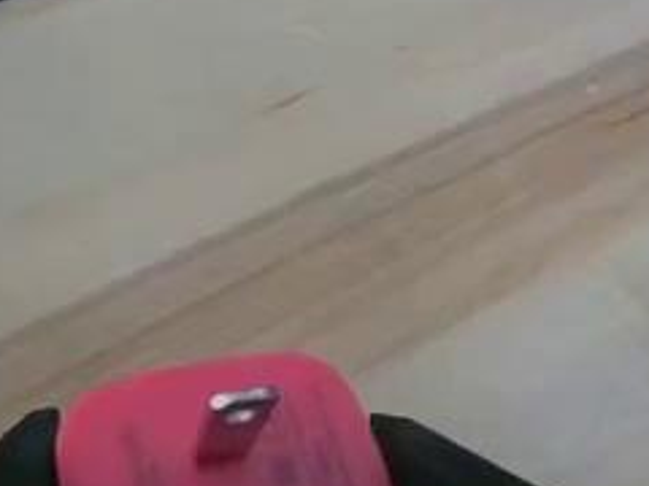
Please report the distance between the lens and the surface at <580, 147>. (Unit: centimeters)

It's about 18 centimeters away.

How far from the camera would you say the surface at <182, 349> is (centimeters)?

I'd say 14 centimeters.

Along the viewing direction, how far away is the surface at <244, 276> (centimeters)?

I'd estimate 15 centimeters.

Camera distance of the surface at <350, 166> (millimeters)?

166 millimeters, roughly.

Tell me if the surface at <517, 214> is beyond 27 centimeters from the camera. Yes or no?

No

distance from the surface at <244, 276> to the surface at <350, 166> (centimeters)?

About 3 centimeters, straight-line.

